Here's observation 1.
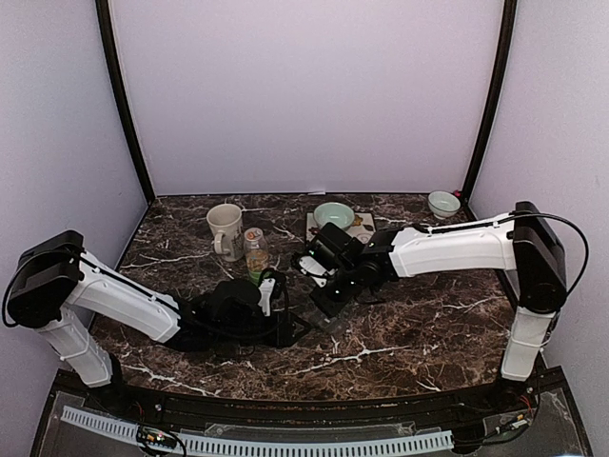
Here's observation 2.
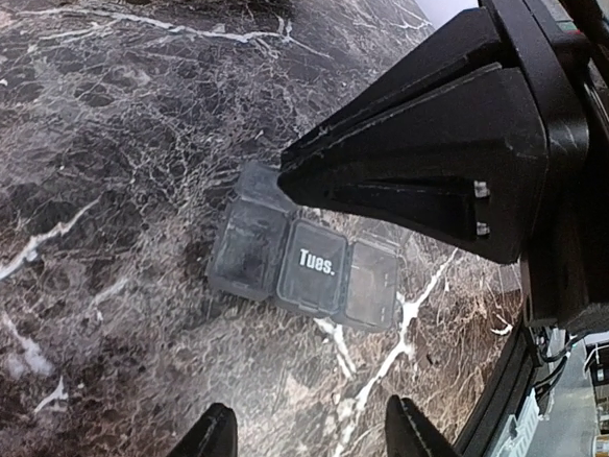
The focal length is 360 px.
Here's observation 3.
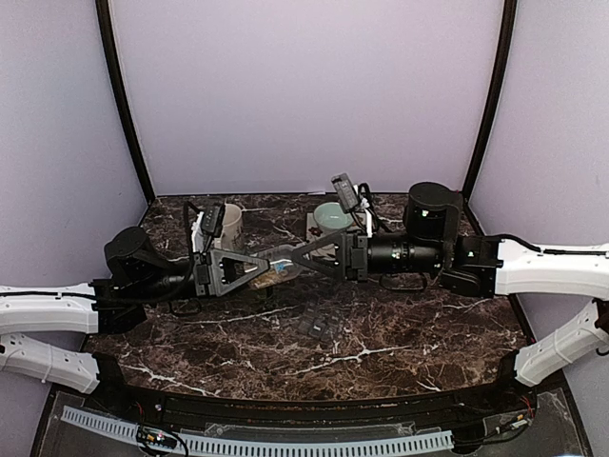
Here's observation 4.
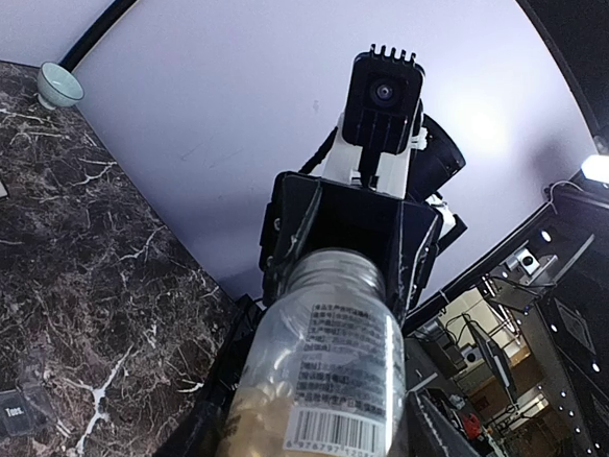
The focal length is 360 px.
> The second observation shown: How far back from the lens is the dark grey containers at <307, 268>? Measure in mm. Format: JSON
{"estimate_mm": 140}
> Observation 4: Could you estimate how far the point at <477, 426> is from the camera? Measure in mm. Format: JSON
{"estimate_mm": 3197}
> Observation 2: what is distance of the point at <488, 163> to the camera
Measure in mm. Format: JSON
{"estimate_mm": 63}
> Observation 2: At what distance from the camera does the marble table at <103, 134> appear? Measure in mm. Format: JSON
{"estimate_mm": 142}
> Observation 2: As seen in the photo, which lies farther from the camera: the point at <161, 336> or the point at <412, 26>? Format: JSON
{"estimate": "point at <412, 26>"}
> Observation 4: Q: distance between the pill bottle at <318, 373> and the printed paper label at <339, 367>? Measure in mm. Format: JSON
{"estimate_mm": 6}
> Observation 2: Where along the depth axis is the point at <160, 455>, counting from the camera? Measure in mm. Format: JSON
{"estimate_mm": 114}
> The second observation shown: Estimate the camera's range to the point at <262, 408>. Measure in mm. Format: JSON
{"estimate_mm": 147}
